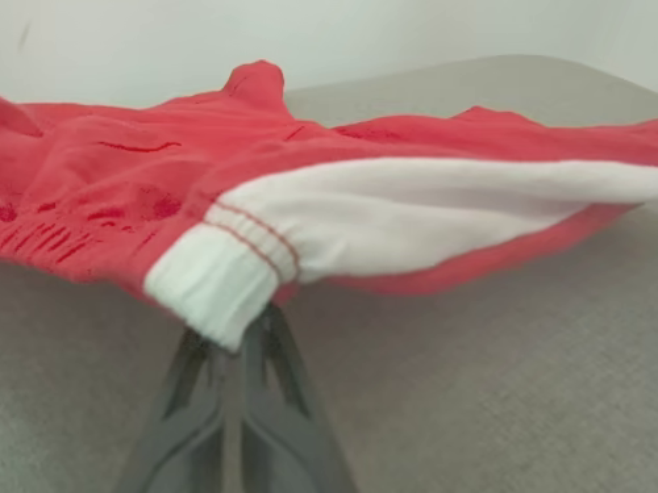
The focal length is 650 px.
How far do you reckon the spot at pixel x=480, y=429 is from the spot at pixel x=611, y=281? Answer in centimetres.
12.8 cm.

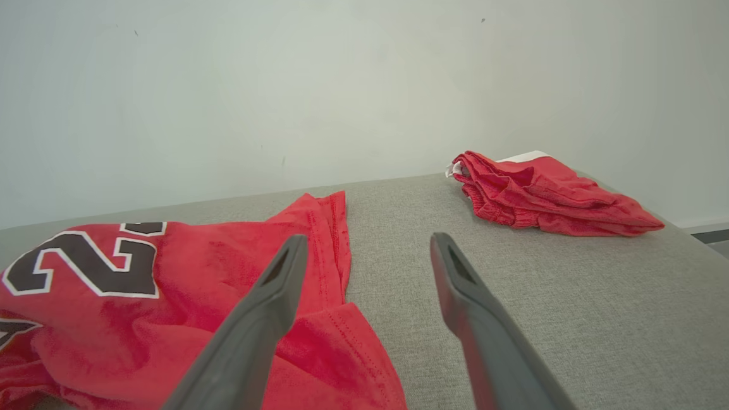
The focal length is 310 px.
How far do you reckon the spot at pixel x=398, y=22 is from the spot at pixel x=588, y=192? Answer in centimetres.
40.8 cm.

